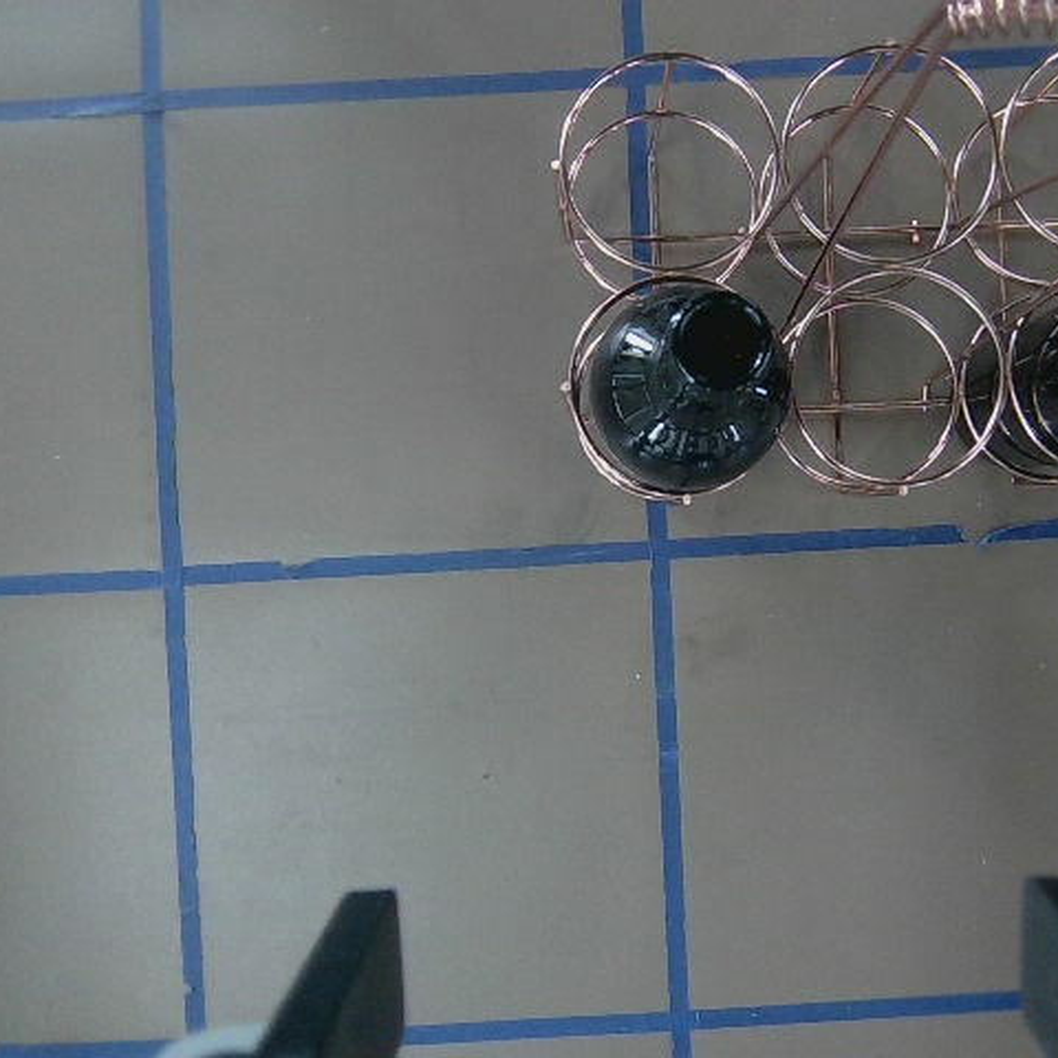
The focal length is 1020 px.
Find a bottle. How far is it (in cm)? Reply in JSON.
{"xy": [691, 373], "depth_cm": 25.9}
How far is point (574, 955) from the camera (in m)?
0.52
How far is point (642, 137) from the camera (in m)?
0.51
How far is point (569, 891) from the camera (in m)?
0.52
